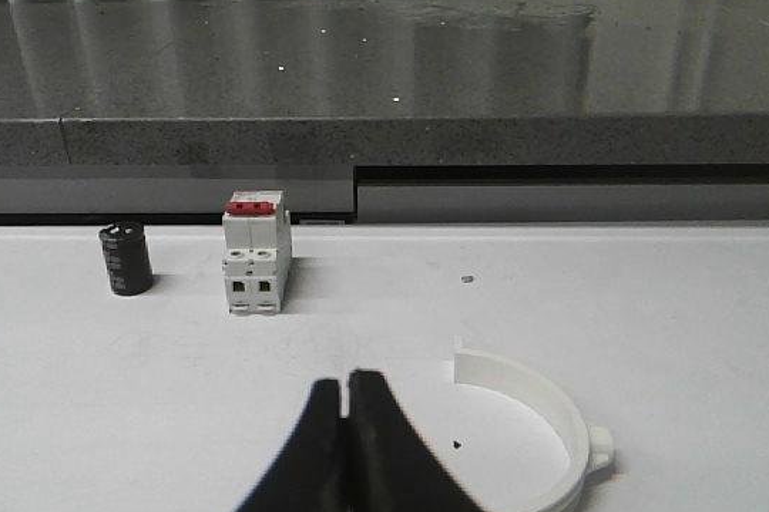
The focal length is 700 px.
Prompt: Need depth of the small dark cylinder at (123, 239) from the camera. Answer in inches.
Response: approx. 19.0 inches

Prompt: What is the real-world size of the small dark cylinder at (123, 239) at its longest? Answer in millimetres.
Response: approx. 52 millimetres

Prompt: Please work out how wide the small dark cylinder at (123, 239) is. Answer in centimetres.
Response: approx. 2.7 centimetres

